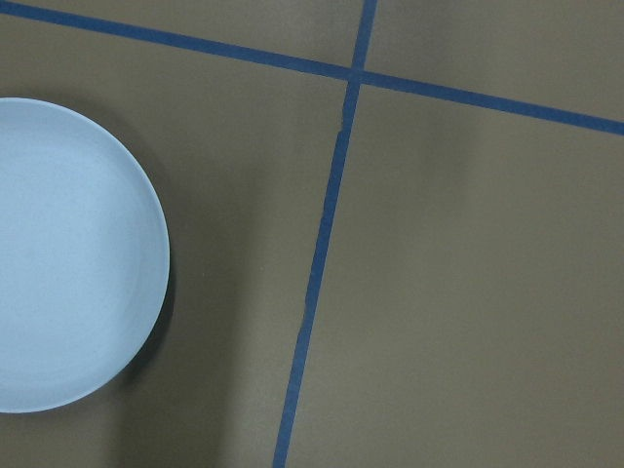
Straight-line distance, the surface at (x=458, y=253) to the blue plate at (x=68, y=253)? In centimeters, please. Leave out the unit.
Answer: 31
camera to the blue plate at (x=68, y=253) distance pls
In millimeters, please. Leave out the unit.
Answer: 352
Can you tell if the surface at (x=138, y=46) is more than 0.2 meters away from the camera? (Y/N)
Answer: Y
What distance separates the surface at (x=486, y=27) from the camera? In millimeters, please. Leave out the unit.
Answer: 354
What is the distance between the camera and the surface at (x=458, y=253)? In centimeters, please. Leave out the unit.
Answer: 36
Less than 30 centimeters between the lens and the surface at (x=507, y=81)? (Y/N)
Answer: N
